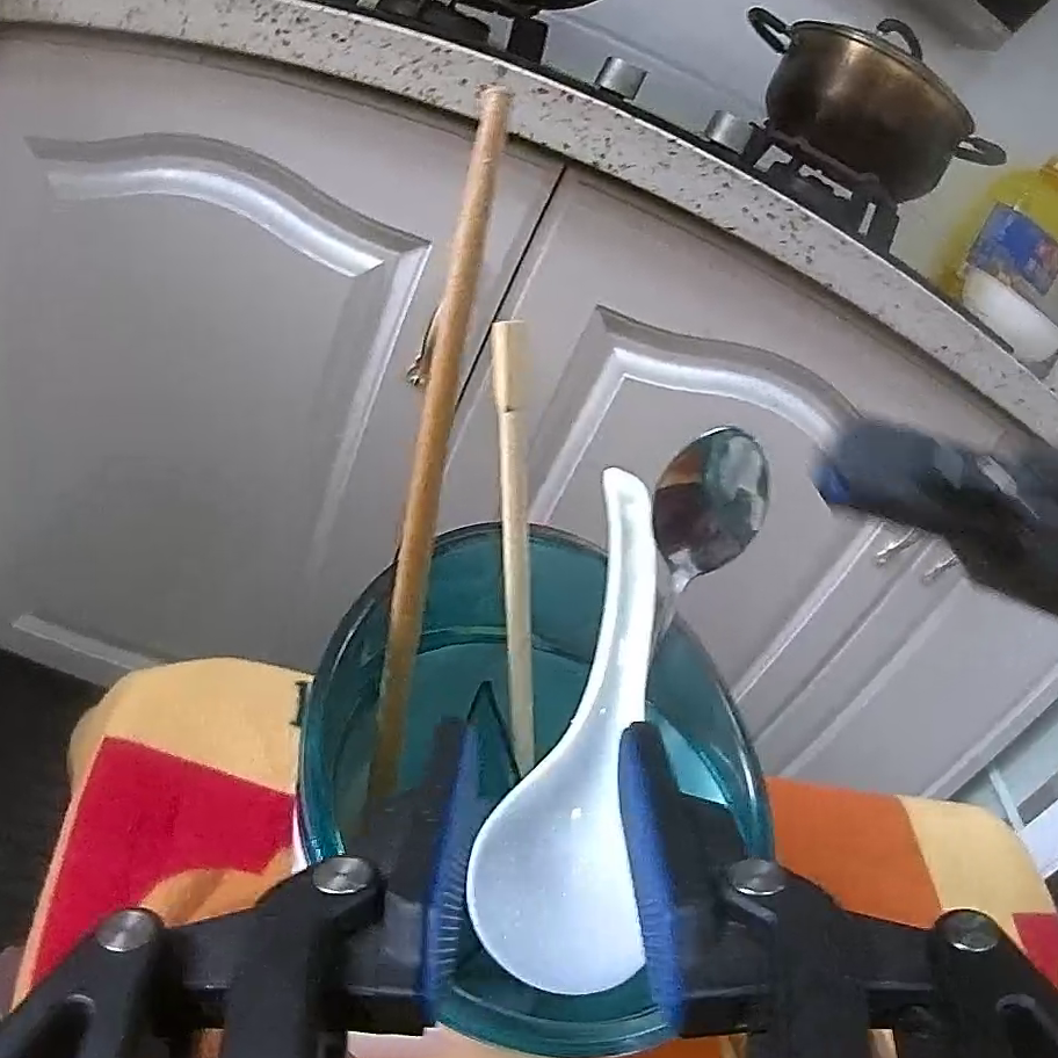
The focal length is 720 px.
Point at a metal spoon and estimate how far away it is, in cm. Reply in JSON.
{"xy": [715, 495], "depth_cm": 16.1}
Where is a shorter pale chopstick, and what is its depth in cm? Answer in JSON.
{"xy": [511, 511], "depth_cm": 17.0}
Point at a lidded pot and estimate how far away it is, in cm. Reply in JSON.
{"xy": [872, 93], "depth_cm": 54.7}
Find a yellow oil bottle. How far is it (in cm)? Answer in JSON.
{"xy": [1023, 229], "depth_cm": 79.2}
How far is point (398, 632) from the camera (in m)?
0.145
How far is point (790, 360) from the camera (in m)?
0.502
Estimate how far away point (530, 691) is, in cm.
18.9
